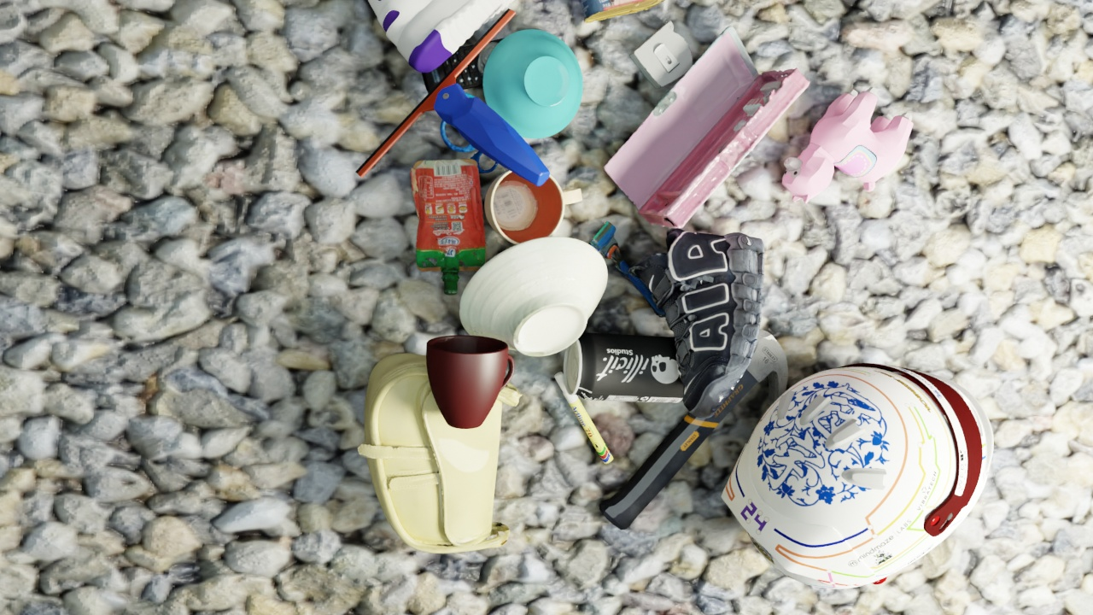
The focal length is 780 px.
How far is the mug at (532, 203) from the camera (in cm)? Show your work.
Endpoints: (484, 200), (582, 200)
Real size ~ 11.0 cm
Size in pixels = 582 - 484 = 98 px
Distance from the camera = focal length * real size / size in pixels = 780 * 11.0 / 98 = 87.6 cm
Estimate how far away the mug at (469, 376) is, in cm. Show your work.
Endpoints: (467, 335), (467, 429)
Real size ~ 10.2 cm
Size in pixels = 429 - 335 = 94 px
Distance from the camera = focal length * real size / size in pixels = 780 * 10.2 / 94 = 84.6 cm
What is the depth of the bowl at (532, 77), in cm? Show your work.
Endpoints: (532, 28), (532, 138)
Real size ~ 12.4 cm
Size in pixels = 138 - 28 = 110 px
Distance from the camera = focal length * real size / size in pixels = 780 * 12.4 / 110 = 87.9 cm
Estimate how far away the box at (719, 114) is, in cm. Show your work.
Endpoints: (791, 69), (653, 223)
Real size ~ 24.1 cm
Size in pixels = sqrt((791 - 653)**2 + (223 - 69)**2) = 207 px
Distance from the camera = focal length * real size / size in pixels = 780 * 24.1 / 207 = 90.8 cm
